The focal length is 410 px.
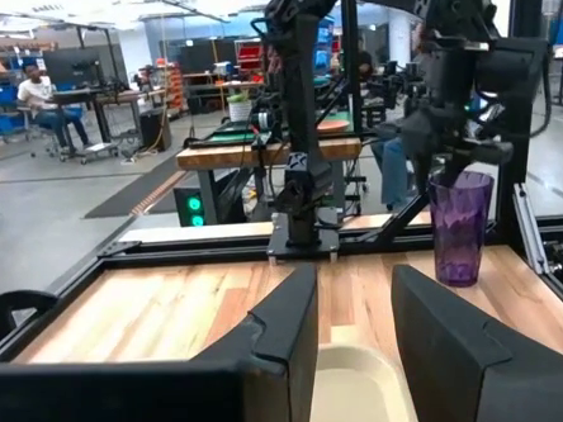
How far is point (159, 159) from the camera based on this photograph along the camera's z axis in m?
5.27

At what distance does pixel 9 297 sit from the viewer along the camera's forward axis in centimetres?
62.9

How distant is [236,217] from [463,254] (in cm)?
184.1

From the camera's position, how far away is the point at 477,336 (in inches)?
2.51

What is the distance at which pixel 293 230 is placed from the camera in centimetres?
72.7

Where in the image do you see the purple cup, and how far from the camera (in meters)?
(462,230), 0.566 meters

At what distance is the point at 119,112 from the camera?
19.006ft

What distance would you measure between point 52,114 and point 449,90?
18.778ft

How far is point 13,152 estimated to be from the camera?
5.76 meters

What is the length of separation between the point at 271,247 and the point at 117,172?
4490mm

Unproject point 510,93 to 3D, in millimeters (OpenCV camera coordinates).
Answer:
(282, -146, 478)

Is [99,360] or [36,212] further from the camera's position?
[36,212]

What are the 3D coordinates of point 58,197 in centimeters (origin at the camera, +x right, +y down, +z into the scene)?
(-211.3, -13.3, 417.8)

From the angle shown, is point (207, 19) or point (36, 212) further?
point (207, 19)

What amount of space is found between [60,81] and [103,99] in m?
0.52

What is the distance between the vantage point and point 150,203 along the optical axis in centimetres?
373.1

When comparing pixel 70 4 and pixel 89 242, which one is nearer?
pixel 89 242

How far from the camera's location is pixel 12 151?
5741mm
